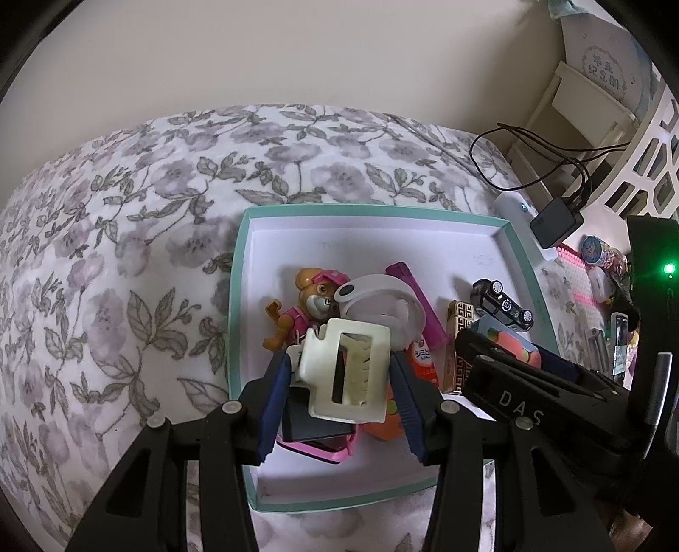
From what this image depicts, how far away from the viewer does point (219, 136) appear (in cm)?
29.7

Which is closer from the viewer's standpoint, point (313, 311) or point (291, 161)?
point (313, 311)

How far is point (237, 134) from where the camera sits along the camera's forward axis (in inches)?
11.86

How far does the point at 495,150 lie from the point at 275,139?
16.76 inches

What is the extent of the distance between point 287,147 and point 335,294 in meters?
0.23

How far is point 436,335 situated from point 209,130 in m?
0.40

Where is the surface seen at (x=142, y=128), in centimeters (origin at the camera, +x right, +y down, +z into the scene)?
(-35.8, -29.9, 30.3)

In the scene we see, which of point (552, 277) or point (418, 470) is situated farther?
point (552, 277)

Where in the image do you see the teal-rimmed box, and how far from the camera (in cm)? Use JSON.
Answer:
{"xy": [238, 297], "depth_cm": 18.2}

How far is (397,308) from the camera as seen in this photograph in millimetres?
167

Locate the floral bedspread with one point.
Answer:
[106, 255]

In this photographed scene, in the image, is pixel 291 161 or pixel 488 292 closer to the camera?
pixel 488 292

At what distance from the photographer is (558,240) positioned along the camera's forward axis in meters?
0.23

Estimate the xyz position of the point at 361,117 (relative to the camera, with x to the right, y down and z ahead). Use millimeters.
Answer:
(37, -286, 358)

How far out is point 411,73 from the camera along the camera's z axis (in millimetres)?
326

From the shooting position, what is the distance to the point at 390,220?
0.800ft

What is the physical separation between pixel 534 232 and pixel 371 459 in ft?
1.05

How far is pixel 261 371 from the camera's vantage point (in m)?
0.18

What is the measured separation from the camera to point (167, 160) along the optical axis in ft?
0.88
